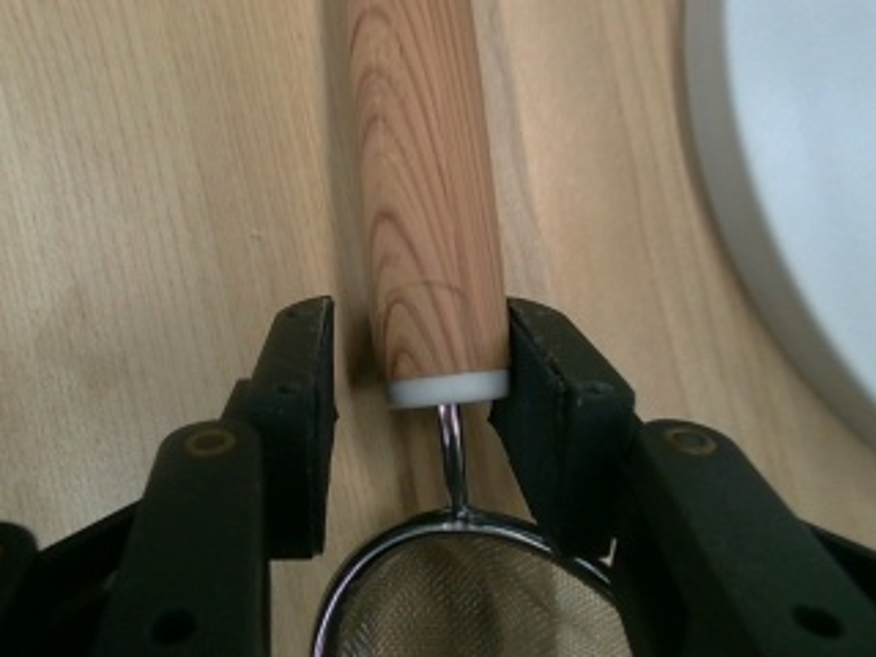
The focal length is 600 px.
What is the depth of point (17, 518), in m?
0.112
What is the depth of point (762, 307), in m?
0.113
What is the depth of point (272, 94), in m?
0.113
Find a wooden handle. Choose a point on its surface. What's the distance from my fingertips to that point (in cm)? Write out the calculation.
Where the fingertips would meet: at (428, 363), depth ≈ 11.2 cm
Wooden handle: at (425, 168), depth ≈ 8.2 cm
Ahead = object depth − fingertip depth = 8.2 − 11.2 = -3.0 cm
Right of the fingertips ≈ -0.3 cm
Down from the fingertips ≈ -2.8 cm
Distance = √(ahead² + right² + down²) = √((-3.0)² + (-0.3)² + (-2.8)²) = 4.1 cm
